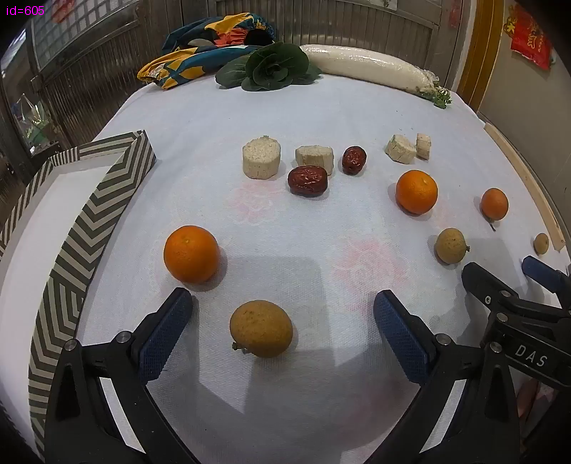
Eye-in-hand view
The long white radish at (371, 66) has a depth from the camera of 30.0 centimetres.
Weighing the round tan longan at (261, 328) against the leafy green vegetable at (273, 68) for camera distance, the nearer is the round tan longan.
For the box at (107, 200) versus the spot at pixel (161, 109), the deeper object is the spot at pixel (161, 109).
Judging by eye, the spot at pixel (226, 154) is 18.5 centimetres from the camera.
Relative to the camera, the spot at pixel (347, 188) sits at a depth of 16.0 centimetres.
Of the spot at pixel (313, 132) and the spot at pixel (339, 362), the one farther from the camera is the spot at pixel (313, 132).
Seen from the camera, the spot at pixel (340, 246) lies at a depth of 13.2 centimetres.
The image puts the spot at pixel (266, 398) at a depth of 8.4 centimetres.
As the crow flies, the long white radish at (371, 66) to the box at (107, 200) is 45.0 centimetres.
